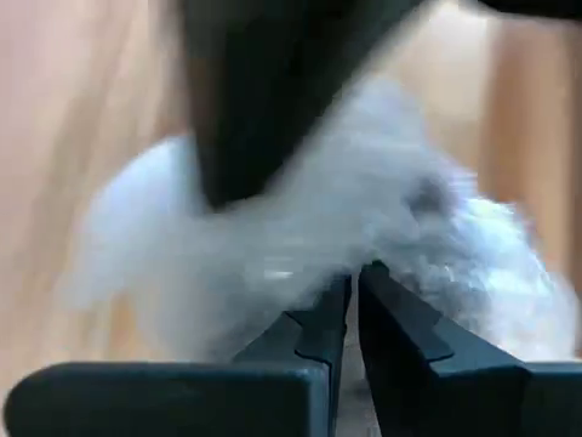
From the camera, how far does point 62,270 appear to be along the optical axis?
169 mm

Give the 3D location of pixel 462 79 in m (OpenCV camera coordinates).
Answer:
(0.100, -0.081, 0.222)

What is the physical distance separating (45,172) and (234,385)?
172 millimetres

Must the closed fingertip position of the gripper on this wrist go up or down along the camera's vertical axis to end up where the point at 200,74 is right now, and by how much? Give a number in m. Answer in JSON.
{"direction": "up", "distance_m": 0.044}

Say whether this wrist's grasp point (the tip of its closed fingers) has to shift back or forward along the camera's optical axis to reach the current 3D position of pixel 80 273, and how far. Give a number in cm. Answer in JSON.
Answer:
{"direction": "forward", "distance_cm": 6.2}

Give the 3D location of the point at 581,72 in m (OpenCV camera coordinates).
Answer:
(0.190, -0.096, 0.241)

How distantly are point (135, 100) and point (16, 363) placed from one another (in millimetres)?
118

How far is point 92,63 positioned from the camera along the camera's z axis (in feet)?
0.597

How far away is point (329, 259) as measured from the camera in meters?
0.099

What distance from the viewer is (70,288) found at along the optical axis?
169mm

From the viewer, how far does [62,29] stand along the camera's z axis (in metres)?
0.181

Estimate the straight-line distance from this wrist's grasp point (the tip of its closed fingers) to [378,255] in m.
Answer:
0.012

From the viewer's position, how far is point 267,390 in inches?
1.40

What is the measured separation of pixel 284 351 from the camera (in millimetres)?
61

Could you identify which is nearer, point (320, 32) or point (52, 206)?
point (320, 32)

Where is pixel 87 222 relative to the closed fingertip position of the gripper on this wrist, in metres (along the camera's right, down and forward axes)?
(-0.105, -0.017, 0.066)

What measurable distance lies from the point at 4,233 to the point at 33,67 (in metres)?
0.072

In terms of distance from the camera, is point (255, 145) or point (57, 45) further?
point (57, 45)

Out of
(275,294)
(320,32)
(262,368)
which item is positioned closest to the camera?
(262,368)

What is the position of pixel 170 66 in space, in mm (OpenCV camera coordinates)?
(-56, -71, 189)

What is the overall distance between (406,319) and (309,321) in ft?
0.058

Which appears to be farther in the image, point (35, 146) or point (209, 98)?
point (35, 146)

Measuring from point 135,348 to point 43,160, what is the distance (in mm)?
88

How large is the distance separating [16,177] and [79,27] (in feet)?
0.237

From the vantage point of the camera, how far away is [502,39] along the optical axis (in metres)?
0.230

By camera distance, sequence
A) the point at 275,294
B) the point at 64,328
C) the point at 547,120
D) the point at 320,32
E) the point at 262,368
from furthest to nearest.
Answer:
the point at 547,120
the point at 64,328
the point at 275,294
the point at 320,32
the point at 262,368

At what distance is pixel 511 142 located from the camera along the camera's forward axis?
0.223 meters
